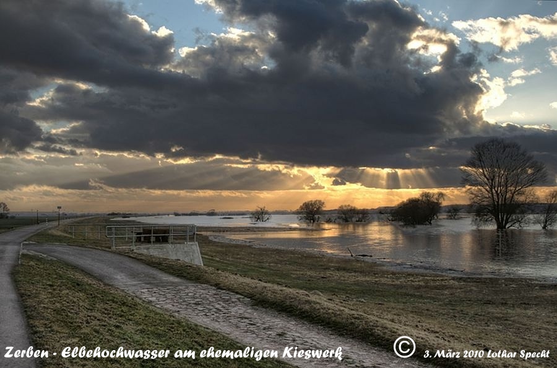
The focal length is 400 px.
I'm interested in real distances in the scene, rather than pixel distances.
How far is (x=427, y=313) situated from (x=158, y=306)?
1006 cm

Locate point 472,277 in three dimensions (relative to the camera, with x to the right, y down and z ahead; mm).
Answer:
(13886, 6710, 28766)

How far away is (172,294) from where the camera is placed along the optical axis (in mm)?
13727

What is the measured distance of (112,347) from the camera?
24.5ft

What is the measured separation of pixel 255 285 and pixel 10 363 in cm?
955

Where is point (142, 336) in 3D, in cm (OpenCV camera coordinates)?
(-286, 321, 845)

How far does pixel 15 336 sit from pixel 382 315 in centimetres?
995

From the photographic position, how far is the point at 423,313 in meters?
15.4

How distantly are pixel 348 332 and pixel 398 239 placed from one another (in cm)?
6585

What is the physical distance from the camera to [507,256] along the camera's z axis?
42.4 meters

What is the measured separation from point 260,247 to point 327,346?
44958 mm

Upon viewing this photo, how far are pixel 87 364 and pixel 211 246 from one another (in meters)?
46.3

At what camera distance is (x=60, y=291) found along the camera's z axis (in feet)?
37.7

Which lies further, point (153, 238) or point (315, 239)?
point (315, 239)

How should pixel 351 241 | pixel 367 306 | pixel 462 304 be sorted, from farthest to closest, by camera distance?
pixel 351 241
pixel 462 304
pixel 367 306

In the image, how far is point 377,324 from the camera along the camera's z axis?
10.4 metres

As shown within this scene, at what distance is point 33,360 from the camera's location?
6.30 m

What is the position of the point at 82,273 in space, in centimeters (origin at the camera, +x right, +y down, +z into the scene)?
(-768, 350, 1575)

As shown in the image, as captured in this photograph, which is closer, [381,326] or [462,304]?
[381,326]

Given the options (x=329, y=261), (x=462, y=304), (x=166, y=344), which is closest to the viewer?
(x=166, y=344)

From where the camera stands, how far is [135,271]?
17.2m

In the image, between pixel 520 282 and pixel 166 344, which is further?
pixel 520 282

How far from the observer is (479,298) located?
21.1m
